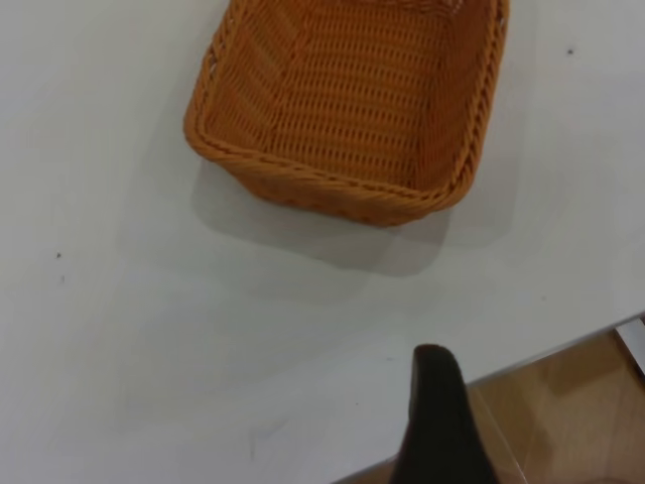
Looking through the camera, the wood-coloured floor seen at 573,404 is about 1.30 m away.
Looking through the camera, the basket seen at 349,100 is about 0.53 m away.
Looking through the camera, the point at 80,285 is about 0.46 m away.
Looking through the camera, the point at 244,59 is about 0.48 m away.
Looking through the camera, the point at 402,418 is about 0.10 m away.
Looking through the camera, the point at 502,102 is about 0.53 m away.
